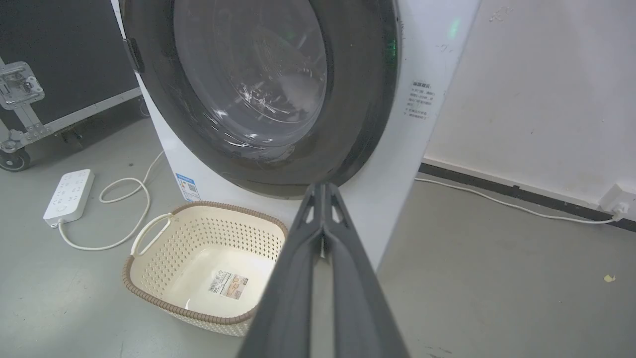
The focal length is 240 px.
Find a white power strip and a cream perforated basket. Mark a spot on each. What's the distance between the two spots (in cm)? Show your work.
White power strip: pixel (65, 210), depth ≈ 71.1 cm
Cream perforated basket: pixel (199, 271), depth ≈ 60.5 cm
Gap across the image ≈ 49.4 cm
Depth gap = 71.1 - 60.5 = 10.6 cm
Straight-line distance = √(gap across the image² + depth gap²) = √(49.4² + 10.6²) = 50.5 cm
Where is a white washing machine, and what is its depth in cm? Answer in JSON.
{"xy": [294, 86], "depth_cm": 41.0}
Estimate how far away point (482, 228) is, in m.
0.754
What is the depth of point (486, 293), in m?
0.594
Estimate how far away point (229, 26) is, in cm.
39.9
